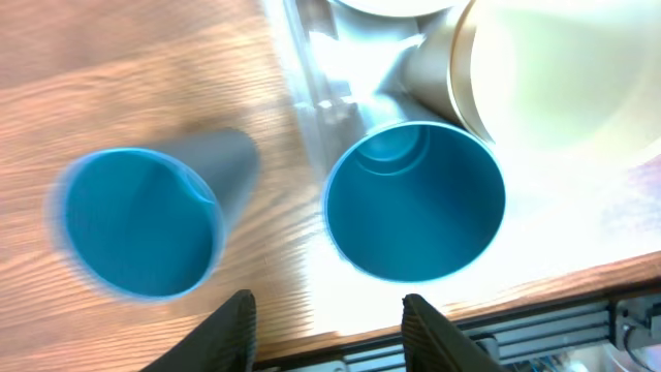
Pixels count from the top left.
Query: How far are the tips of the gripper jaws from the cup near <150, 200> in cm? Roughly is fine.
Result: 22 centimetres
